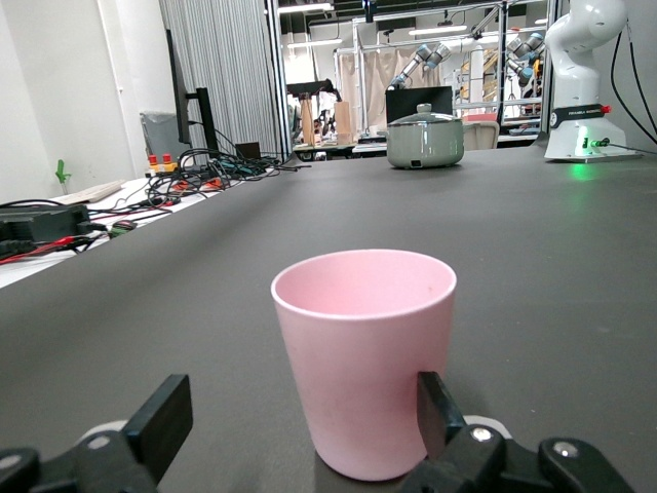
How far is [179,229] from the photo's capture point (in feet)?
2.232

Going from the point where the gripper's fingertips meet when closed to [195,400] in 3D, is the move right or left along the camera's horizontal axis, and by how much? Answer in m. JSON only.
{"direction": "left", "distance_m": 0.068}

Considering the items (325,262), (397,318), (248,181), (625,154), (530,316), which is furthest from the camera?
(248,181)

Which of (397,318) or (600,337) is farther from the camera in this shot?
(600,337)

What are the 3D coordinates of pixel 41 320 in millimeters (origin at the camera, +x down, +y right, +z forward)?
(63, -261, 354)

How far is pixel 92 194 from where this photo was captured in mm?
1204

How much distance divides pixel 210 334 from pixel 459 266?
244mm

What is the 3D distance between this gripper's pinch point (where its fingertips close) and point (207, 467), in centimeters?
6.0

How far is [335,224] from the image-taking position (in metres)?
0.617

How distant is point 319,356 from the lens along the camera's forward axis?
0.456 feet

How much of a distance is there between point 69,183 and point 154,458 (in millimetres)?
3173

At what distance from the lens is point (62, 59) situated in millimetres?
2476

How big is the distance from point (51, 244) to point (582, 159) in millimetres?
1241

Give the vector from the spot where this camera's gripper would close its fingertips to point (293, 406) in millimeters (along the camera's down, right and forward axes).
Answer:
(22, -11, 50)

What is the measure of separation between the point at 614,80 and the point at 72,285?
4.307 feet

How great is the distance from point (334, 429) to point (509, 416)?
95 millimetres

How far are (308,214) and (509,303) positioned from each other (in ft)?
1.493

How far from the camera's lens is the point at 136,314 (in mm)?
351

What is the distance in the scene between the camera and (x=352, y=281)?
18.7 centimetres

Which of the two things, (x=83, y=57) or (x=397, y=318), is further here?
(x=83, y=57)

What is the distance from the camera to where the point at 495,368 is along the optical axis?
232 mm

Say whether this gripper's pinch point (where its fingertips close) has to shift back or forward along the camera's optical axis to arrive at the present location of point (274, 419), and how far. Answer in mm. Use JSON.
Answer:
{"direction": "forward", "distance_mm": 41}

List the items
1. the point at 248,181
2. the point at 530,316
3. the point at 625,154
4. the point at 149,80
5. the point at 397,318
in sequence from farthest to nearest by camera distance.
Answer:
1. the point at 149,80
2. the point at 248,181
3. the point at 625,154
4. the point at 530,316
5. the point at 397,318

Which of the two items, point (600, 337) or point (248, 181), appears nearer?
point (600, 337)

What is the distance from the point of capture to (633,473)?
0.158 m

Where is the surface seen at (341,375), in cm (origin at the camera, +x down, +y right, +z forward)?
(4.3, 0.3, 13.9)

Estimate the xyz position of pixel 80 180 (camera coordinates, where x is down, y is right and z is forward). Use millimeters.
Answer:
(-481, -1715, 2692)
